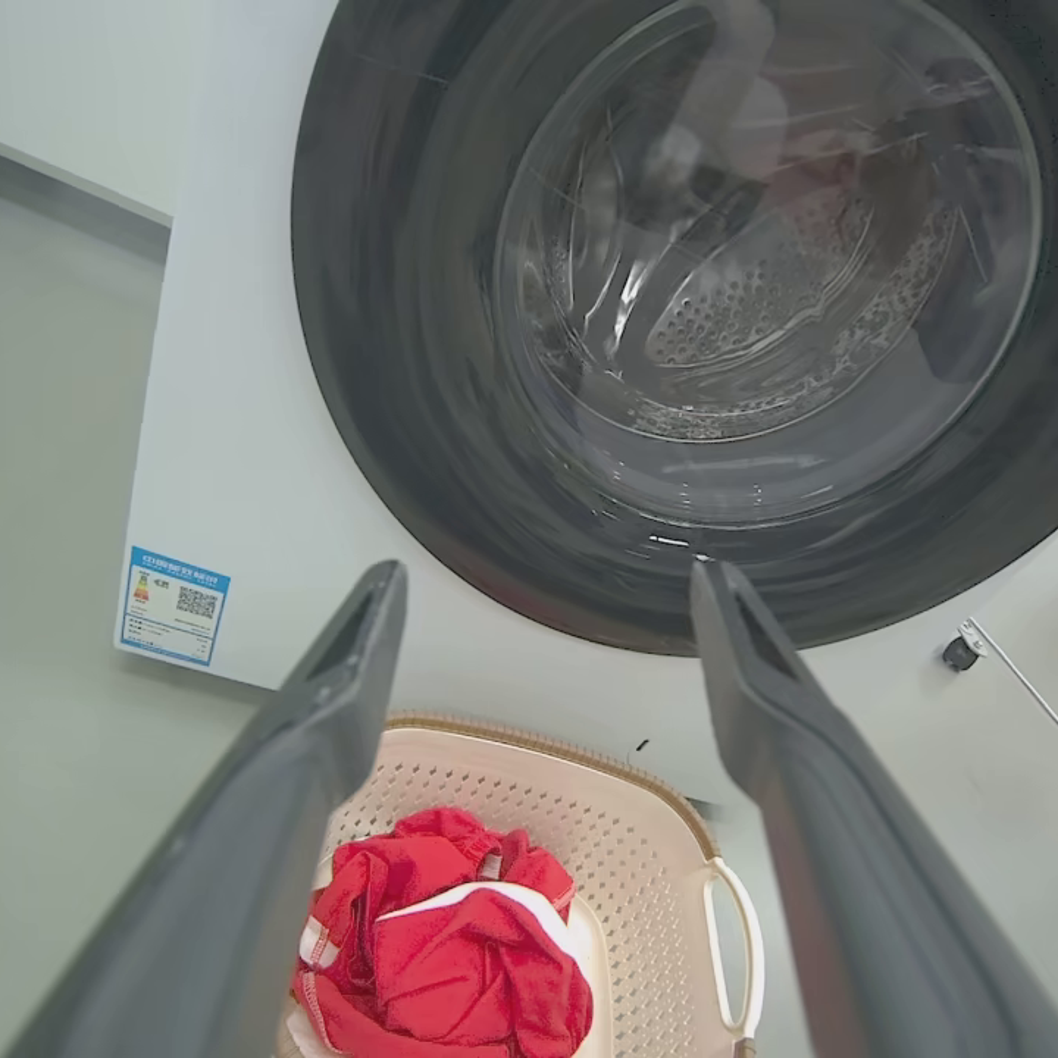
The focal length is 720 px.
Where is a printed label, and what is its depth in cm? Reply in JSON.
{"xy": [172, 592], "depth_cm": 53.1}
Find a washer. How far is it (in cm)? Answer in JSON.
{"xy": [663, 284], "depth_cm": 42.8}
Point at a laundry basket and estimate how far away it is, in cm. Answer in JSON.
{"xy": [623, 832], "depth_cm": 55.6}
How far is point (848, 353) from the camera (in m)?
0.452
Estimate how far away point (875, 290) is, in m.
0.425
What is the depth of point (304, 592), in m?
0.526
